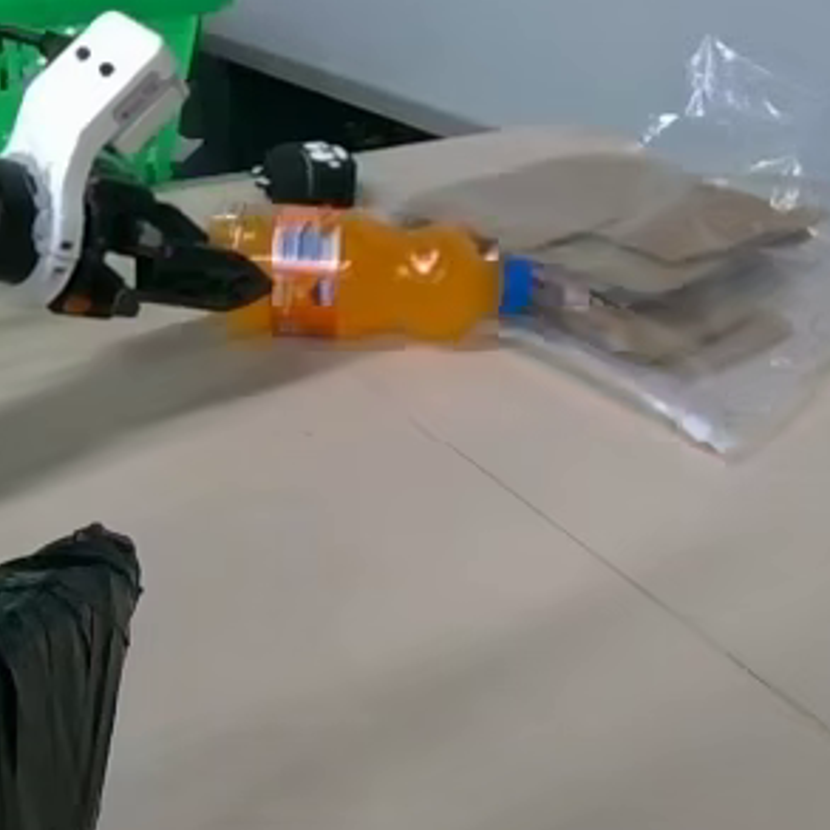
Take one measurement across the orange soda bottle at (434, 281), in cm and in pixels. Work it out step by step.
Real span ≈ 12.2 cm
Opposite edges: (267, 269), (530, 288)
Apparent span = sqrt((530 - 267)^2 + (288 - 269)^2) = 264 px
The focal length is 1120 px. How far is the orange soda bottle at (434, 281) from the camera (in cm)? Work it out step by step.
Distance from the camera = focal length * real span / apparent span = 1120 * 12.2 / 264 = 51.8 cm
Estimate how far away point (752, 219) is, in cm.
57.9
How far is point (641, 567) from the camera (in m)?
0.39
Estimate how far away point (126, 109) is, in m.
0.42
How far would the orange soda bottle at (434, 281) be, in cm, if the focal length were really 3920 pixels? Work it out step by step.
Distance from the camera = focal length * real span / apparent span = 3920 * 12.2 / 264 = 181.2 cm
